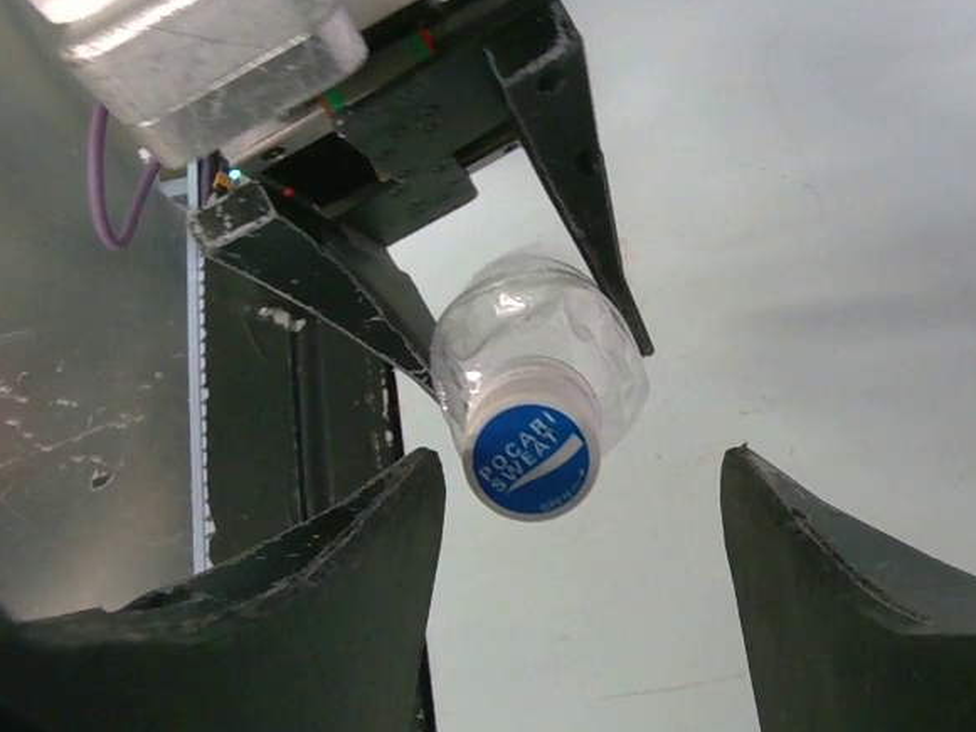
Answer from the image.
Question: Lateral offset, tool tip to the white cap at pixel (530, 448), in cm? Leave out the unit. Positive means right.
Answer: -1.0

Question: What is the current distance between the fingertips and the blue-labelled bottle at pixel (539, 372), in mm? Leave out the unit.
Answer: 27

